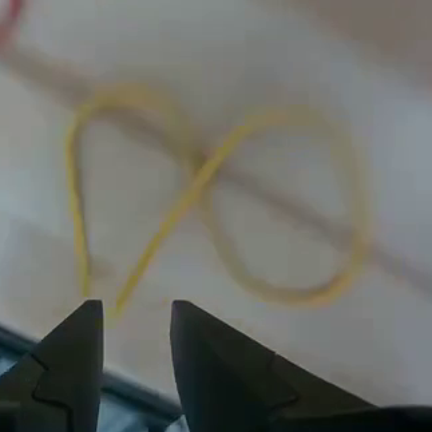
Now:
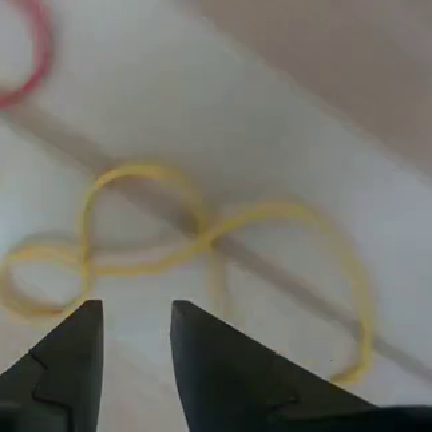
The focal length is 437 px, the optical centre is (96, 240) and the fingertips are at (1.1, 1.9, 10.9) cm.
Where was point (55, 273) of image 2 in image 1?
[49, 212]
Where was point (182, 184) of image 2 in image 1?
[166, 107]
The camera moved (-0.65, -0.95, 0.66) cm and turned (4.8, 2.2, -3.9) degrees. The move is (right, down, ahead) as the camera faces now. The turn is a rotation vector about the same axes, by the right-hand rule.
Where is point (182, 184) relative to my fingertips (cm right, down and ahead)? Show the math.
In image 1: (166, 107)
Lens distortion: small
Corrected for the turn = (166, 107) rotated by (-4.8, -2.2, 3.9) degrees = (155, 151)
Disparity in y = 151 - 184 = -33 px
Pixels from centre = 151 - 240 = -89 px
Depth = (focal length × move down - pixels from centre × move ahead) / disparity = (437 × (-0.95) - (-89) × 0.66) / (-33) = (-415.15 - (-58.74)) / (-33) = -356.41 / (-33) = 10.8 cm
Right of the camera = (x - centre x) × depth / focal length = (182 - 96) × 10.8 / 437 = 2.1 cm
Down from the camera = (y - centre y) × depth / focal length = (184 - 240) × 10.8 / 437 = -1.4 cm
Offset = (right, down, depth) - fingertips = (2.1, -1.4, 10.8) - (1.1, 1.9, 10.9) = (1.0, -3.3, -0.1) cm
Is that point where the fingertips would close? no
